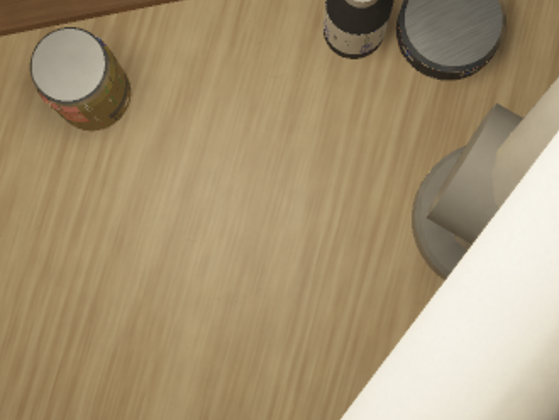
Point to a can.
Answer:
(451,24)

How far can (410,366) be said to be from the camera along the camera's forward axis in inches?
12.04

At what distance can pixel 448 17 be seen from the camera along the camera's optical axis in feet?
2.667

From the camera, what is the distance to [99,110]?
781mm

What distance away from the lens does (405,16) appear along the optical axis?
32.03 inches

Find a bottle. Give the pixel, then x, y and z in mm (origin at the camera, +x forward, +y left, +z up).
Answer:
[358,11], at (749, -58, 147)

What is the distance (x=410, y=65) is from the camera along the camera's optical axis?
84.0cm

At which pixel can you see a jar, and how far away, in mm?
(80,78), 747 mm

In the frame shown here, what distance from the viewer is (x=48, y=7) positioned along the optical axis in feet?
2.764

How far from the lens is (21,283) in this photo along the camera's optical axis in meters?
0.829

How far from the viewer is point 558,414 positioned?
28.3 cm
